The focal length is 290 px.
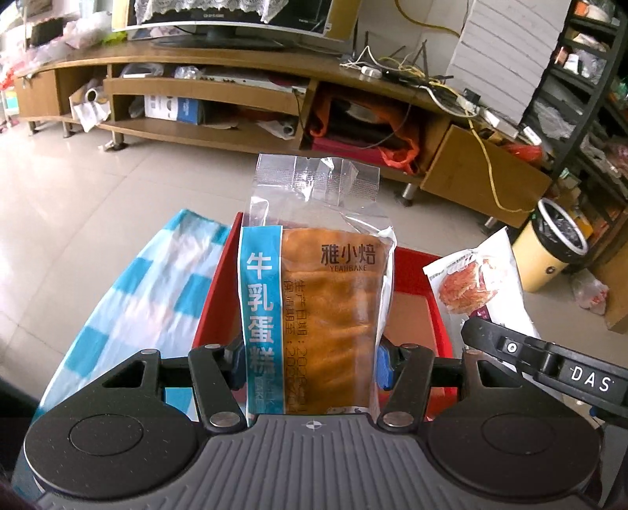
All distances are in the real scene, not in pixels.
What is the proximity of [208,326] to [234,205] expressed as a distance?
0.64m

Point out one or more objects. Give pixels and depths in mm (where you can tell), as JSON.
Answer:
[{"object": "cake packet", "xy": [314, 314], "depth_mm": 117}, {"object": "red box", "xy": [416, 261]}, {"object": "white snack bag", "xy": [483, 283], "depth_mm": 164}, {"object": "blue-and-white checked cloth", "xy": [149, 290], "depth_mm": 300}, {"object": "wooden TV stand", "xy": [236, 94], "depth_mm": 685}]

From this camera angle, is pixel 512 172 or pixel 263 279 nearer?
pixel 263 279

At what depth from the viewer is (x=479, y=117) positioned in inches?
30.15

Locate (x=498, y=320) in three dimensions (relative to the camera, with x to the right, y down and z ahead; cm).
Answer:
(11.2, 3.4, 15.1)

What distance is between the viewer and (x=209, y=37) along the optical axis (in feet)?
2.56

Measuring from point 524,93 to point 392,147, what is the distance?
27.95 inches

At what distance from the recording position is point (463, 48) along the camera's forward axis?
0.76 meters

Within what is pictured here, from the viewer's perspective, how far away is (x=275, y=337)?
0.382 ft

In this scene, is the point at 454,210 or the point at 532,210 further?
the point at 454,210

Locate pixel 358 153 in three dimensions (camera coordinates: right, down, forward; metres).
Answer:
(0.137, -0.337, 0.835)

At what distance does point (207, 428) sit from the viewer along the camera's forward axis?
0.06 meters

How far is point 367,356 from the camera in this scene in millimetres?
120

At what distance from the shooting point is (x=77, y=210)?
674mm

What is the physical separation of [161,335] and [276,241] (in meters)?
0.22

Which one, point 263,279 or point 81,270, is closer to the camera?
point 263,279

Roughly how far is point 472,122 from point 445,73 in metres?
0.35

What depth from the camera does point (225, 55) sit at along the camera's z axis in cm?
63.4
